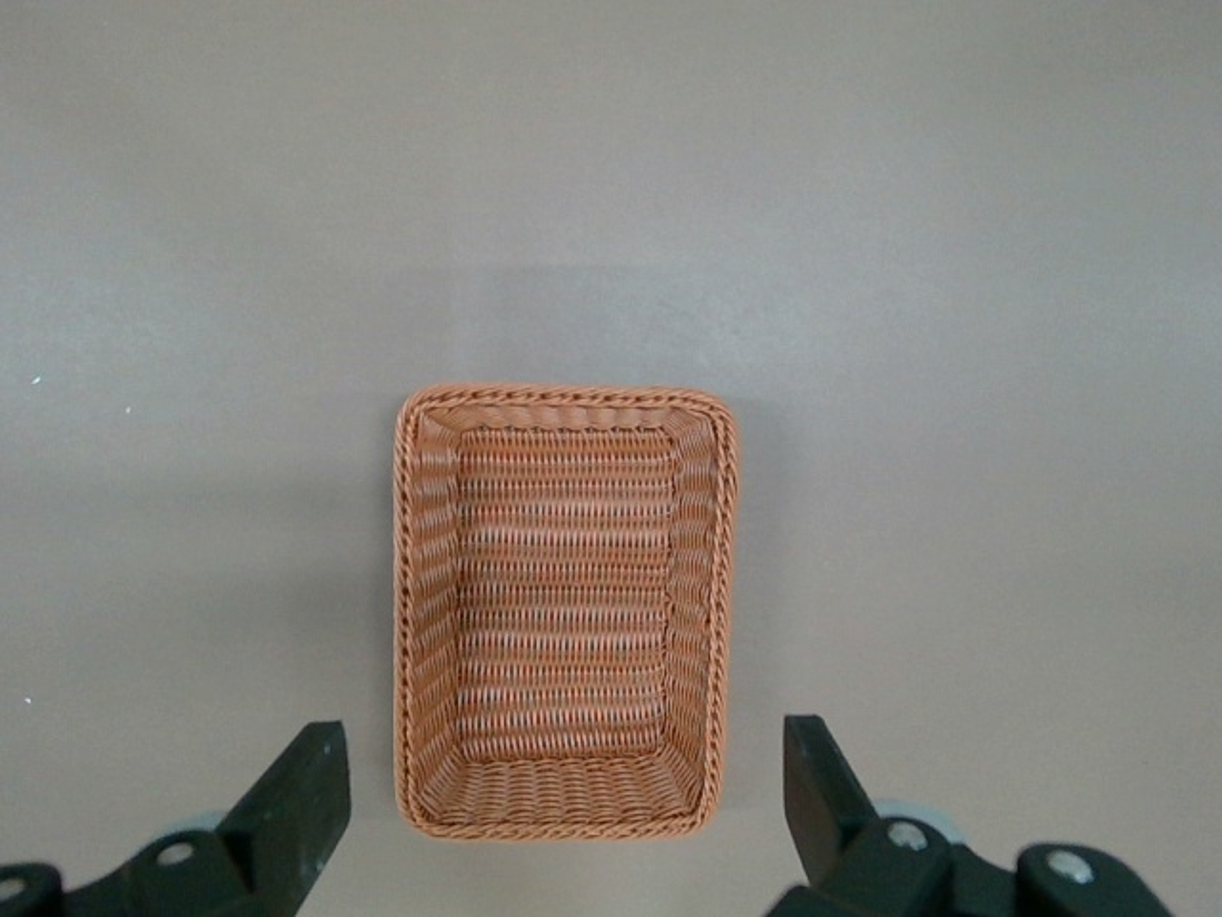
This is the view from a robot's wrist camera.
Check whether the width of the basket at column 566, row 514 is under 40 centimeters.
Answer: Yes
